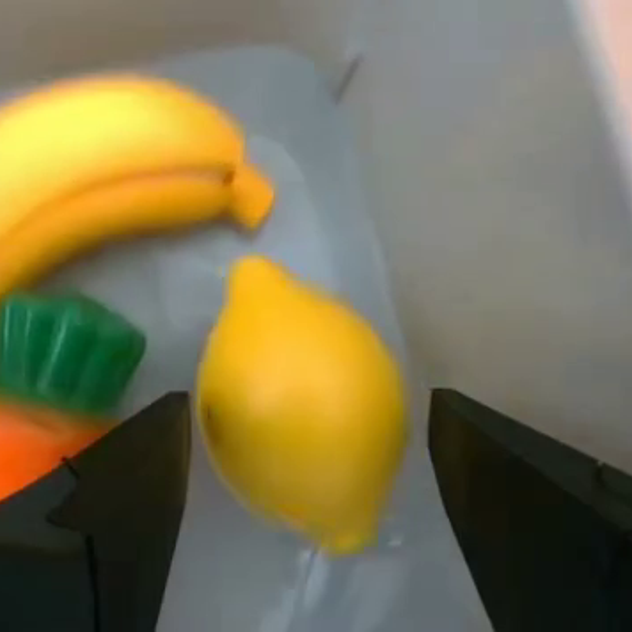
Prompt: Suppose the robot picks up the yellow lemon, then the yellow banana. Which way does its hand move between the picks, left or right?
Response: Left

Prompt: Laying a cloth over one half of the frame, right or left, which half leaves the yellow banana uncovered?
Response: Right

